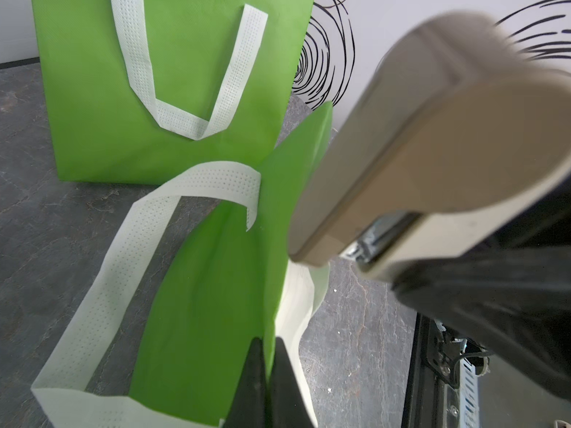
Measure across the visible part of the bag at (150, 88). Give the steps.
Real size: about 24.0 cm
Endpoints: (44, 88), (290, 88)
Size in pixels = 290 - 44 = 246 px
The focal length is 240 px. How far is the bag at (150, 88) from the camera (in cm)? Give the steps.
Distance = focal length * real size / size in pixels = 240 * 24.0 / 246 = 23.4 cm
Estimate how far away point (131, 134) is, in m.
0.260
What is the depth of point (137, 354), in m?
0.245
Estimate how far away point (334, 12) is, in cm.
54.5
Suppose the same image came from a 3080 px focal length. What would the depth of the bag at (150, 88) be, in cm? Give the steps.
Distance = focal length * real size / size in pixels = 3080 * 24.0 / 246 = 300.5 cm
